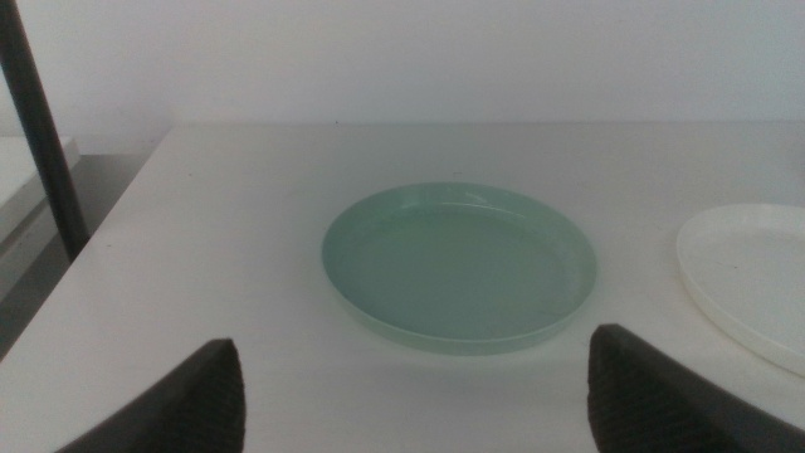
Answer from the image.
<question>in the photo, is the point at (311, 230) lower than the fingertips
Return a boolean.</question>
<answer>False.</answer>
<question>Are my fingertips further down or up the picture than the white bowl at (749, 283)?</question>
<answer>In the picture, the fingertips appear further down.</answer>
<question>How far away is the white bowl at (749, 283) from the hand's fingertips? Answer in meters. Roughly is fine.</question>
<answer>The gap is 0.36 m.</answer>
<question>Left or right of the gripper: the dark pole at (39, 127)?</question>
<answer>That's left.</answer>
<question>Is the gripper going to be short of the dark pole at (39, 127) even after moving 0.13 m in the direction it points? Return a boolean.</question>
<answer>True</answer>
